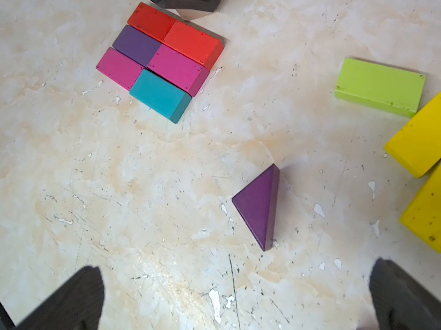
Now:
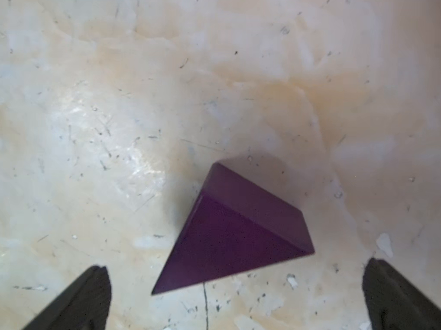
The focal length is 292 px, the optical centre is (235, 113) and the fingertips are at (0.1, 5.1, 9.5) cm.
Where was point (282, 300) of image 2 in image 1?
[272, 257]
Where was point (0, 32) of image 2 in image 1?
[136, 147]
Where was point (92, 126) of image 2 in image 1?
[172, 179]
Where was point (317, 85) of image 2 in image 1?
[267, 138]
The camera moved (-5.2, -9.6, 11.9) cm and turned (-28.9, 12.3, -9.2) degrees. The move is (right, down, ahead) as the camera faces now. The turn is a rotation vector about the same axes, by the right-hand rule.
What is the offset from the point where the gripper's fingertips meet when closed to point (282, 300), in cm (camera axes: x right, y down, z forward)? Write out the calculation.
Match in image 1: (272, 257)
Lens distortion: small
With the camera's turn undone = (272, 257) rotated by (28.9, -12.3, 9.2) degrees = (198, 98)
Parallax in y = 98 − 300 = -202 px
Pixels from centre = 98 − 113 = -15 px
Depth = (focal length × move down − pixels from centre × move ahead) / parallax = (292 × (-9.6) − (-15) × 11.9) / (-202) = (-2803.2 − (-178.5)) / (-202) = -2624.7 / (-202) = 13.0 cm
Right of the camera ≈ 2.1 cm
Down from the camera ≈ 7.8 cm
From the fingertips = (right, down, depth) − fingertips = (2.1, 7.8, 13.0) − (0.1, 5.1, 9.5) = (2.0, 2.7, 3.5) cm
Is that point where the fingertips would close? no
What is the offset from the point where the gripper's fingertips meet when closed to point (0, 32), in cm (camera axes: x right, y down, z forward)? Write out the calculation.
Match in image 1: (136, 147)
Lens distortion: small, but non-square pixels can throw off triangulation
Depth by eye ≈ 12.4 cm
Right of the camera ≈ -10.0 cm
Down from the camera ≈ -3.2 cm
From the fingertips = (right, down, depth) − fingertips = (-10.0, -3.2, 12.4) − (0.1, 5.1, 9.5) = (-10.1, -8.3, 2.9) cm
Is that point where the fingertips would close? no
